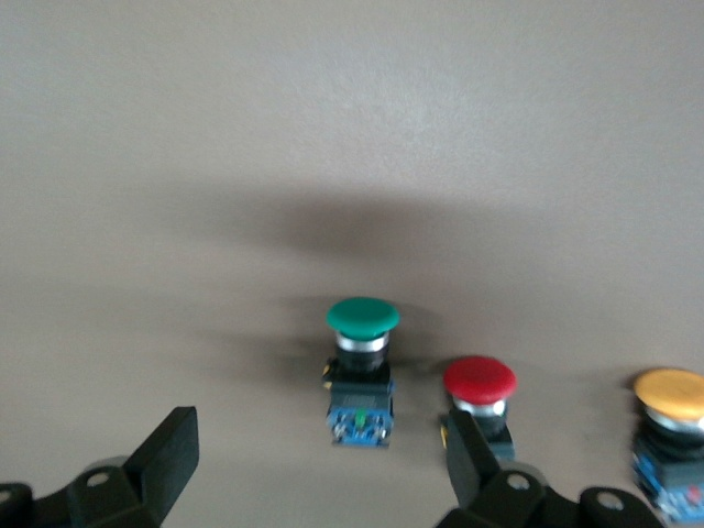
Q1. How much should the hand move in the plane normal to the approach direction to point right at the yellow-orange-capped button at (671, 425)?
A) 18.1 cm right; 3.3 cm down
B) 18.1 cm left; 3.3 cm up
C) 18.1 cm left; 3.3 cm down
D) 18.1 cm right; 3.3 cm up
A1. A

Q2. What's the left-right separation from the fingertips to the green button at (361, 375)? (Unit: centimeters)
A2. 1.5 cm right

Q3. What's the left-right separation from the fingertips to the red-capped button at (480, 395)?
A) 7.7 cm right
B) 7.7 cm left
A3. A

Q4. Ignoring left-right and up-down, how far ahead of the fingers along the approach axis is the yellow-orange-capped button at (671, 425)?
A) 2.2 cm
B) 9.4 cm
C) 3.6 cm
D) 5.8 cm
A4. D

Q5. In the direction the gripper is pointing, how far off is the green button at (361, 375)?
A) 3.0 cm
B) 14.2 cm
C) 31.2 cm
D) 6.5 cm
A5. D

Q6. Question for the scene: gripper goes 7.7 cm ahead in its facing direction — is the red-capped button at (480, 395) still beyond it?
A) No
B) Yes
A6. A

